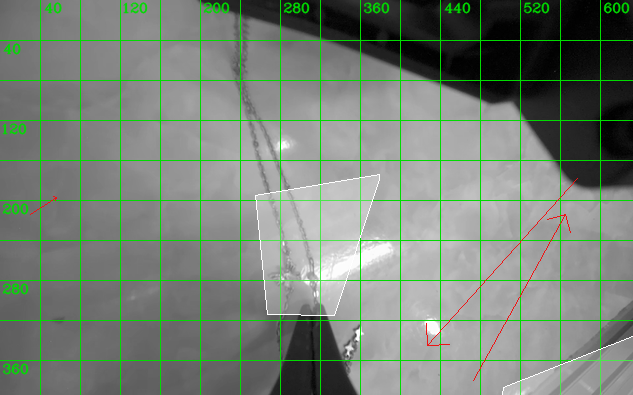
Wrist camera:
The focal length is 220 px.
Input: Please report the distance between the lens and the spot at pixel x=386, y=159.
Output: 112 mm.
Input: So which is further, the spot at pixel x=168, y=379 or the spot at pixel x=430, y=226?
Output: The spot at pixel x=430, y=226.
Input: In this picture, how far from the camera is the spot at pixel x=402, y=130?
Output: 114 mm.
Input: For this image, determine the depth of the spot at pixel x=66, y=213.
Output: 73 mm.
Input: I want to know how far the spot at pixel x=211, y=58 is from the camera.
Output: 86 mm.
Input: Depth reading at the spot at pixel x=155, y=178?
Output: 81 mm.
